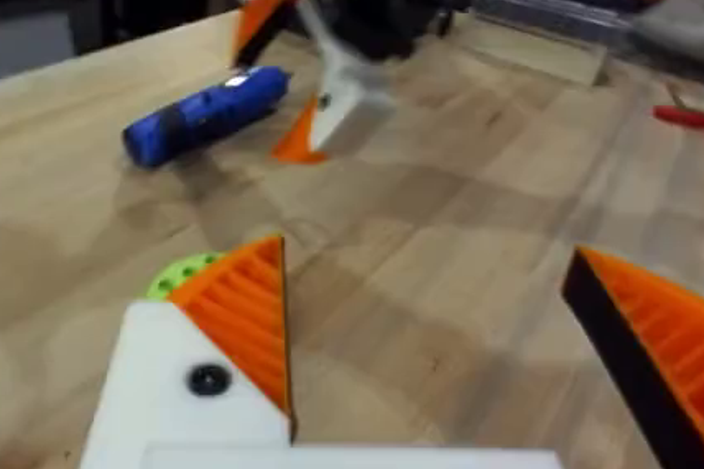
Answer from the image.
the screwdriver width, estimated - 0.05 m
